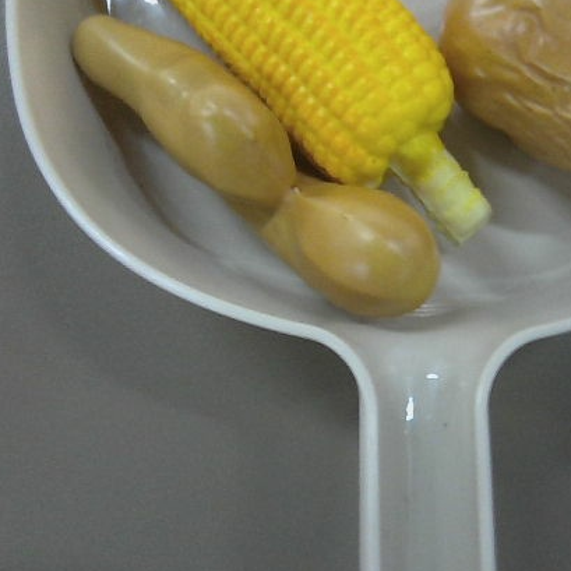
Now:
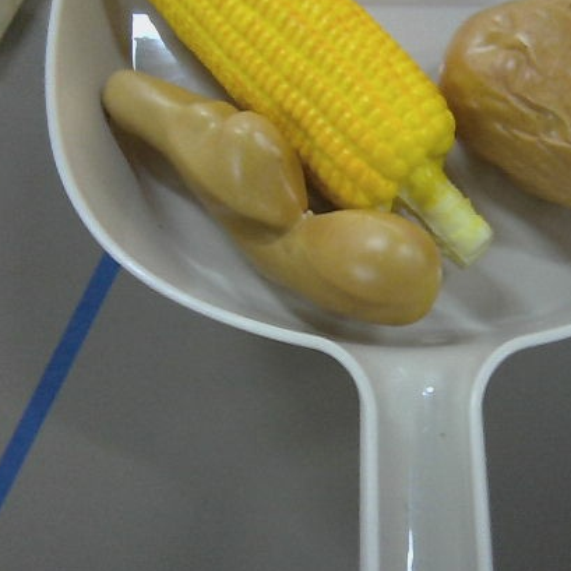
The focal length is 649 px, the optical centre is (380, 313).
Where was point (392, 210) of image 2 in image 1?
moved
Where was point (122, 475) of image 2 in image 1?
out of view
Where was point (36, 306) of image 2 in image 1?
out of view
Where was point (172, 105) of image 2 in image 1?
moved
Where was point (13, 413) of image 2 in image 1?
out of view
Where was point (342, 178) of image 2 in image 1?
moved
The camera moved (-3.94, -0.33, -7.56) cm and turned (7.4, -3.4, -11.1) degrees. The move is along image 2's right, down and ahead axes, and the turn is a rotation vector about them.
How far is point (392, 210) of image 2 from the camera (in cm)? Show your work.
In image 1: it moved, so can't triangulate
Depth by eye ≈ 21.5 cm
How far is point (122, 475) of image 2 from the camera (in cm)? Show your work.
In image 1: out of view, so can't triangulate
Depth by eye ≈ 29.0 cm
